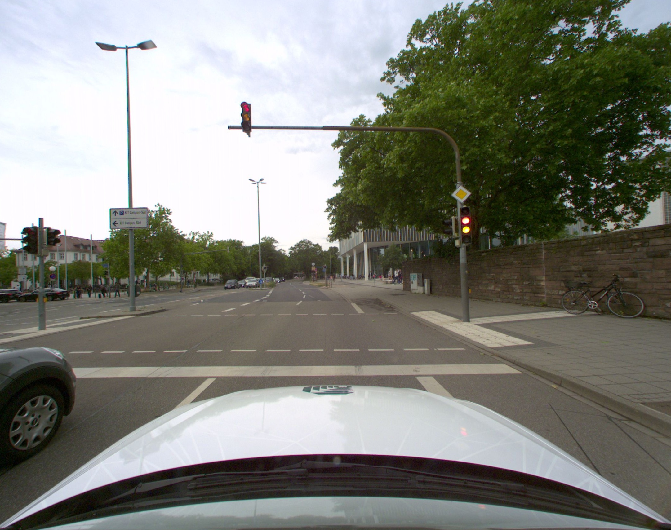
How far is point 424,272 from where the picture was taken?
20354mm

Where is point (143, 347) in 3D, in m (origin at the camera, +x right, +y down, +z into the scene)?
(-4.28, 1.80, 6.44)

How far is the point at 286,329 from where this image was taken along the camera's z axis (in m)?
8.41

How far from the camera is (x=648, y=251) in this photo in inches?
308

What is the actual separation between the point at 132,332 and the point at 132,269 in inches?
1427

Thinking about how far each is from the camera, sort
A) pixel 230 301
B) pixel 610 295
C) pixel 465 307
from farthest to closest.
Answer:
pixel 230 301, pixel 465 307, pixel 610 295

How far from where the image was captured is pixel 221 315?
11605 millimetres

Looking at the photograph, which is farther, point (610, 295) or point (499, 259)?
point (499, 259)

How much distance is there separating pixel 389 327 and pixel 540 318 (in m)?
4.26

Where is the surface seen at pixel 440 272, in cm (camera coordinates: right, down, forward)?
(616, 46, 1817)

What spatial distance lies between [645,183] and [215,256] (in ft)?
222

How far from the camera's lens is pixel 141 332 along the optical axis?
8.32 meters

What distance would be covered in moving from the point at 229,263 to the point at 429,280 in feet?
198

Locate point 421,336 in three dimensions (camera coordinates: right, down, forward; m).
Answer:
(2.03, 1.69, 7.22)

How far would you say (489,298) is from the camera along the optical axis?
1381cm

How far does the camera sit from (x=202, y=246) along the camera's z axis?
68.5 meters

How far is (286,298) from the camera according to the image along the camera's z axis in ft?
68.9

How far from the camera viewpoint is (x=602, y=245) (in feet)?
29.1

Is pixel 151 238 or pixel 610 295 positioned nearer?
pixel 610 295

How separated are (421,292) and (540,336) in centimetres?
1321

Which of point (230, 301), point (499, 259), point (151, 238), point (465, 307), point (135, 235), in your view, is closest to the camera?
point (465, 307)

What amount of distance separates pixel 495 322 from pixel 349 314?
5127mm

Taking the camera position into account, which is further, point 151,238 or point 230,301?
point 151,238
